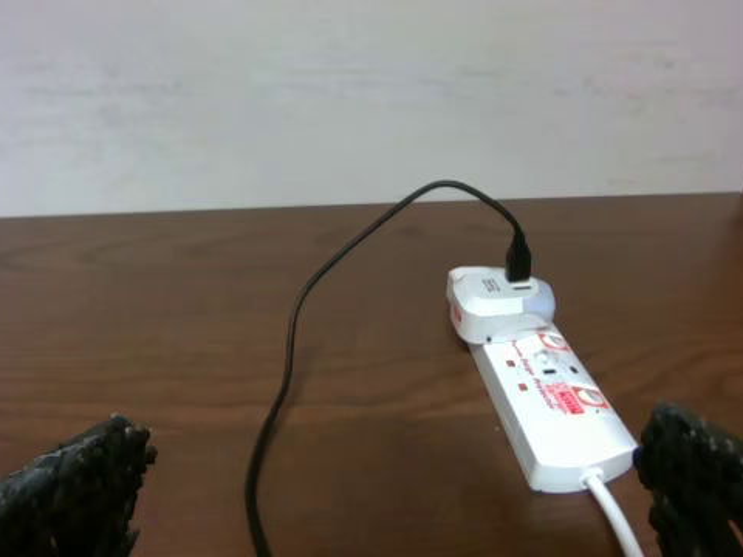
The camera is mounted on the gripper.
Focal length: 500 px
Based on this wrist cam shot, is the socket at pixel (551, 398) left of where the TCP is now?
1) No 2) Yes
1) No
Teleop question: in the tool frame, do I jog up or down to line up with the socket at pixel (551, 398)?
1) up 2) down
2) down
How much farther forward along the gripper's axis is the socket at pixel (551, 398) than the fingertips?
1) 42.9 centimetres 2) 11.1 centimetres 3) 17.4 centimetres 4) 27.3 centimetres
3) 17.4 centimetres
